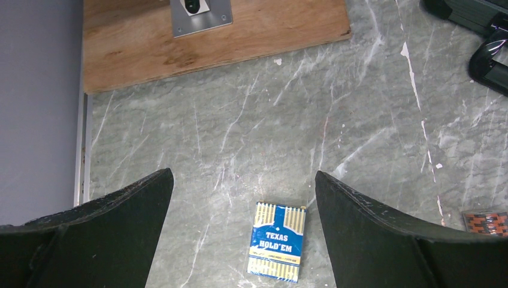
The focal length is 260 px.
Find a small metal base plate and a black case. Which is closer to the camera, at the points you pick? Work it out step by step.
Small metal base plate: at (215, 18), depth ~ 40.8 cm
Black case: at (480, 15), depth ~ 31.7 cm
Compare the depths: 31.7 < 40.8
Closer to the camera: black case
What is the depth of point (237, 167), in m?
0.376
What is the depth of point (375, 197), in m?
0.335
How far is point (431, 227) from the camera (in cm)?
7.3
